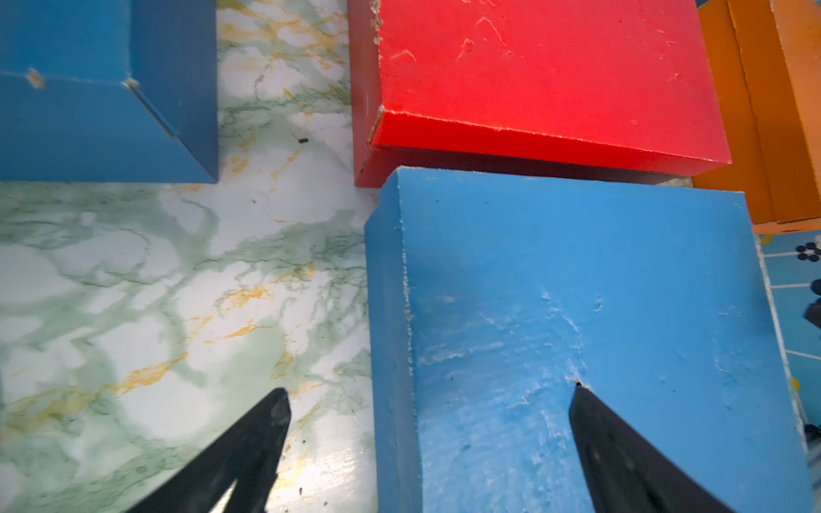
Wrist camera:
Does the part of the red box at 574,82 lie within pixel columns width / 2 to width?
yes
Measured horizontally, which side edge of the photo is a longer distance from the red box at 574,82: right or left?
left
